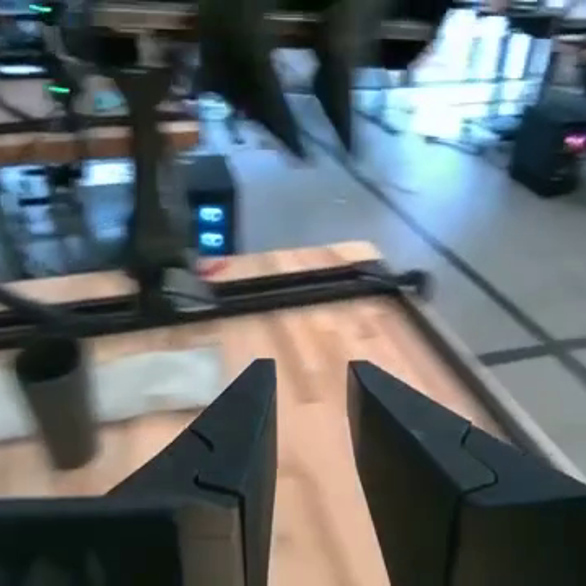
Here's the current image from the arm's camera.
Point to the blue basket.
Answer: I don't see any blue basket in this image.
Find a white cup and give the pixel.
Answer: I don't see a white cup.
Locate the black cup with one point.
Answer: (61, 399)
